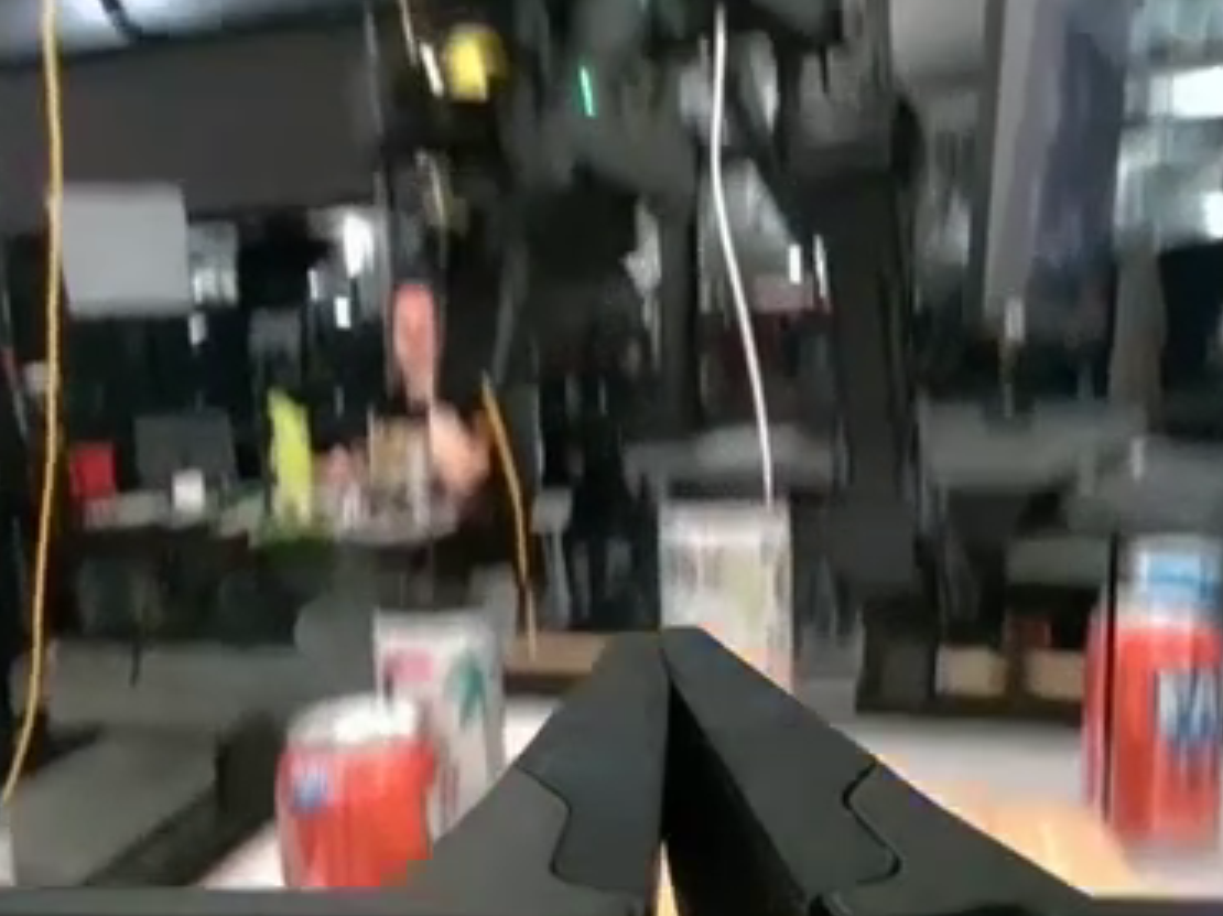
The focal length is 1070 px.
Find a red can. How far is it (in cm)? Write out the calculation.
Pixel: (358, 758)
Edge pixels: (279, 791), (434, 791)
Size in pixels = 434 - 279 = 155 px
Physical size: about 5.9 cm
Depth = focal length * physical size / size in pixels = 1070 * 5.9 / 155 = 40.7 cm
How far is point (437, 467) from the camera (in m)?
2.761
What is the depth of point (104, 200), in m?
3.628
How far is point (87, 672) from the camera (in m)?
4.021
